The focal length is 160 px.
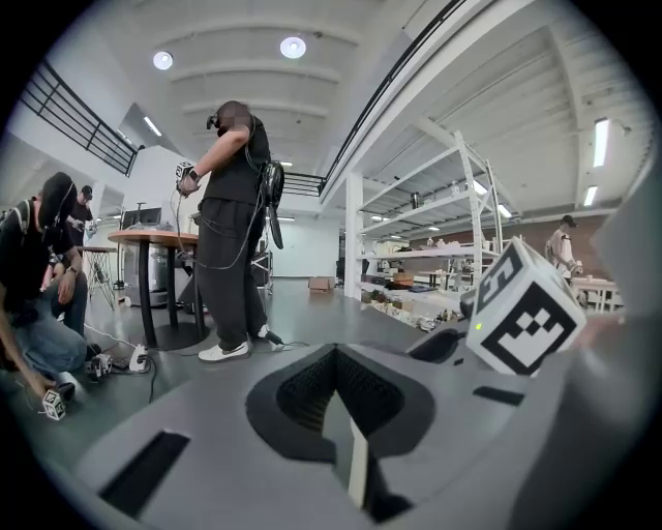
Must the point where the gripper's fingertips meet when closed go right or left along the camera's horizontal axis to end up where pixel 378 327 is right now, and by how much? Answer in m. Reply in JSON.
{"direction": "right", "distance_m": 0.441}

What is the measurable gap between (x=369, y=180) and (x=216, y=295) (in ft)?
12.077

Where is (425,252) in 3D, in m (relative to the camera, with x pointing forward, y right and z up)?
(1.307, 0.861, 0.140)

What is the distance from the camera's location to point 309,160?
6273 mm

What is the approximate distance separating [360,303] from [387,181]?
9.671 feet

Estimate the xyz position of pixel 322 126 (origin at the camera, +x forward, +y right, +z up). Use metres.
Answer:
(4.406, -0.342, 4.959)

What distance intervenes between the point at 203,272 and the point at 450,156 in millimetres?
1996

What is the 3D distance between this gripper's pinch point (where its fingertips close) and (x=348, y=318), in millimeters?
1687

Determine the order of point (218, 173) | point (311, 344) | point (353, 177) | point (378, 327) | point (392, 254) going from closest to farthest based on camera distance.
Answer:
point (218, 173), point (311, 344), point (378, 327), point (392, 254), point (353, 177)

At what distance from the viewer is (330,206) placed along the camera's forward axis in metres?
4.553

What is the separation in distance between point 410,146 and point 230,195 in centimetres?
282.7

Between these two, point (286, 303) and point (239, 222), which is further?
point (286, 303)

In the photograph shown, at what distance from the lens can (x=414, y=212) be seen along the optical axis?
1.436m

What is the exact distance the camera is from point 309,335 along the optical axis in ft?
4.053

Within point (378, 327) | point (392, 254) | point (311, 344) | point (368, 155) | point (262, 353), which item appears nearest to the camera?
point (262, 353)

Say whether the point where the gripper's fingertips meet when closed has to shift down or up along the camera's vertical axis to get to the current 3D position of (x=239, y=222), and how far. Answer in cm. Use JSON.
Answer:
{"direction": "up", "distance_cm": 29.3}

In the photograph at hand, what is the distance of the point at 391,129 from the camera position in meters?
1.585

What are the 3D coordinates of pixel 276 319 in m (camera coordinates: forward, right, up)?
(1.566, -0.587, -0.555)

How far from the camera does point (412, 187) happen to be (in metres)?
1.702

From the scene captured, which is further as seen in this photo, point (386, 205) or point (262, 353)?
point (386, 205)

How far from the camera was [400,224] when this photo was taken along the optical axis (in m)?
1.893

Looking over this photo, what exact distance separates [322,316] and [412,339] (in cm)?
99.4

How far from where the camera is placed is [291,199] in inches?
184.34

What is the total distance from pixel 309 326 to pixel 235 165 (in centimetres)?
139.0

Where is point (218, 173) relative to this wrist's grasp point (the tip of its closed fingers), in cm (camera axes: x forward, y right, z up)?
(53.8, -60.8, 55.2)

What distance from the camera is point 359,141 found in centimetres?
217.7
